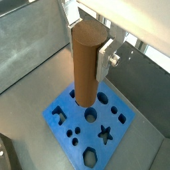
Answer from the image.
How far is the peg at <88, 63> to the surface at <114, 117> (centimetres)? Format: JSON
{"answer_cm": 26.5}

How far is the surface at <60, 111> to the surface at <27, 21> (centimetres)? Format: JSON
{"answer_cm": 33.9}

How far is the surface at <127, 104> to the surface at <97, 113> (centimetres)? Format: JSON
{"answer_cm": 14.8}

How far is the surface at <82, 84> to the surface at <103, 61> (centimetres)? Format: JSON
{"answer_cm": 4.4}

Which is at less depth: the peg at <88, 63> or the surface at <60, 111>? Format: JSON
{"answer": "peg at <88, 63>"}

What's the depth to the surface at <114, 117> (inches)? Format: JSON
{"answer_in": 13.5}

